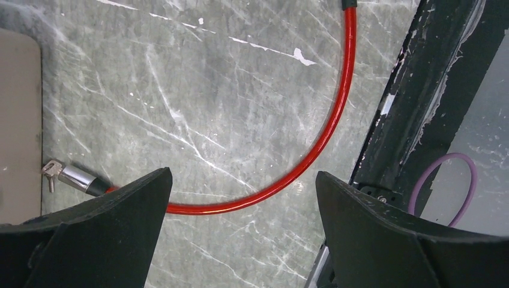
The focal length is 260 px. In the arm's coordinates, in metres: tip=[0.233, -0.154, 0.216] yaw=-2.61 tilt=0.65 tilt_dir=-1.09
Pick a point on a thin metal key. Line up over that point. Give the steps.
Thin metal key: pixel (51, 169)
Where the gripper would land: (244, 121)
Error right in the image ≈ -0.265 m
Error up in the image ≈ -0.067 m
Image right, in the arm's axes = (cos(yaw), sin(yaw)) = (cos(-2.61), sin(-2.61)) = (-0.862, -0.507)
Image up, in the arm's axes = (-sin(yaw), cos(yaw)) = (0.507, -0.862)
Move = error right × image right + error up × image up = -0.265 × (-0.862, -0.507) + (-0.067) × (0.507, -0.862) = (0.194, 0.192) m
Goal = tip + move = (0.233, -0.154) + (0.194, 0.192) = (0.427, 0.038) m
Distance to move = √(0.194² + 0.192²) = 0.273 m
Lined up already (within 0.02 m)? 0.273 ≥ 0.02, so no
